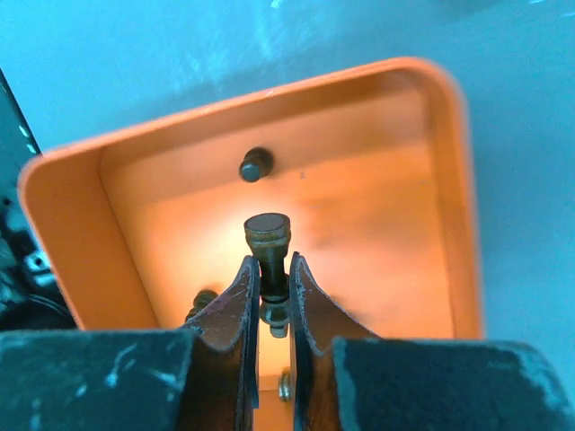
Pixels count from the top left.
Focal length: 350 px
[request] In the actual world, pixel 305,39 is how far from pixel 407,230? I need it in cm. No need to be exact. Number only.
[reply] 11
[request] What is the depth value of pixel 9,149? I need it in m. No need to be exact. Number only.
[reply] 0.21
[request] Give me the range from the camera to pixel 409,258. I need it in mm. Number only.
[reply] 198
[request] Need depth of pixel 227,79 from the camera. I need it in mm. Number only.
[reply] 181
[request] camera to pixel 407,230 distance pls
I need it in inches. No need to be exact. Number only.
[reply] 8
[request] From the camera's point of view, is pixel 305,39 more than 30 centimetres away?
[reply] No.
